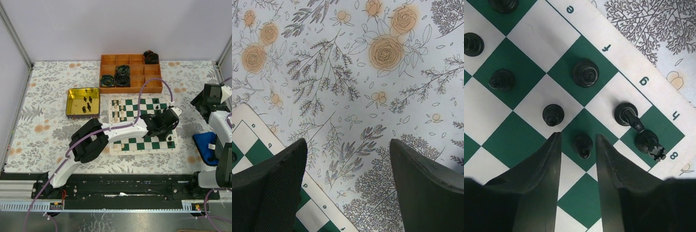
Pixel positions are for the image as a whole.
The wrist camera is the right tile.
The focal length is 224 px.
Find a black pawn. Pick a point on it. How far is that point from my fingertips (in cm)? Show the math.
Where the fingertips would meet: pixel (579, 138), depth ≈ 14.9 cm
Black pawn: pixel (582, 145), depth ≈ 16.6 cm
Ahead = object depth − fingertip depth = 16.6 − 14.9 = 1.7 cm
Right of the fingertips ≈ 0.2 cm
Down from the fingertips ≈ 0.8 cm
Total distance = √(ahead² + right² + down²) = √(1.7² + 0.2² + 0.8²) = 1.9 cm
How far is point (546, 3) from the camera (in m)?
0.152
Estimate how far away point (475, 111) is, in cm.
16.2
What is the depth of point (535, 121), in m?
0.167
